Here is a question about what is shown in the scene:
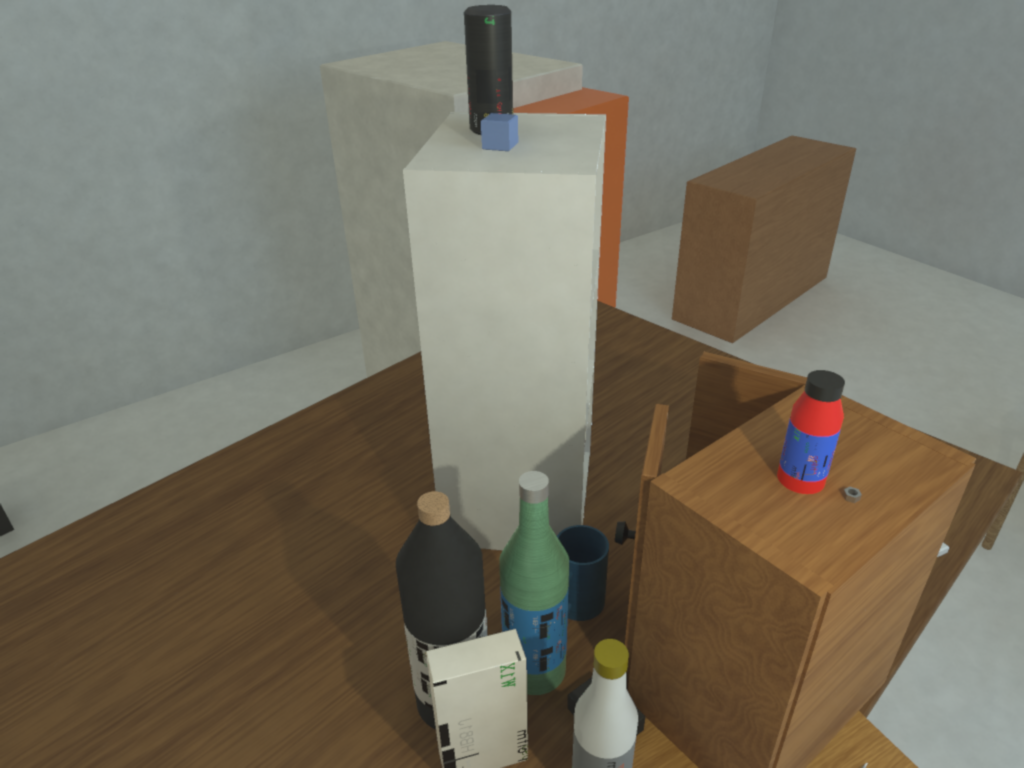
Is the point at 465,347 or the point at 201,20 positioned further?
the point at 201,20

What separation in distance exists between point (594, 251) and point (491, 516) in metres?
0.396

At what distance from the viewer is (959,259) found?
3.766m

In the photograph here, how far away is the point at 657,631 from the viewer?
0.780 meters

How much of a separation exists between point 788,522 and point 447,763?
0.434 meters

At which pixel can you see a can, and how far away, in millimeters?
(488, 62), 841 millimeters

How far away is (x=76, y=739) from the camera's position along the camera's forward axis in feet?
2.811

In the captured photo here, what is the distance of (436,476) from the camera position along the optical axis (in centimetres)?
102.5

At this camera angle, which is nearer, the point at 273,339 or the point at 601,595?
the point at 601,595

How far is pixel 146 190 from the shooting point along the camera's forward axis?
268.3cm

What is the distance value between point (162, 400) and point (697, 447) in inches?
103.81

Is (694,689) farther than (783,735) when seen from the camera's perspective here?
Yes

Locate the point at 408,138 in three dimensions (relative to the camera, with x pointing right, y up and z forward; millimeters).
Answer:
(-275, 653, 2005)

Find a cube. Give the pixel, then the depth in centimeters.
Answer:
[499, 132], 82.8 centimeters

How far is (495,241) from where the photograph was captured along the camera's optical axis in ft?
2.691

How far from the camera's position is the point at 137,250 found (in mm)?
2755

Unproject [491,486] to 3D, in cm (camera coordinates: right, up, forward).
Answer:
(-2.8, -13.9, 102.0)

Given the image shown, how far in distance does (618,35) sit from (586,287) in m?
3.182

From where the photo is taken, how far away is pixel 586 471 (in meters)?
1.216
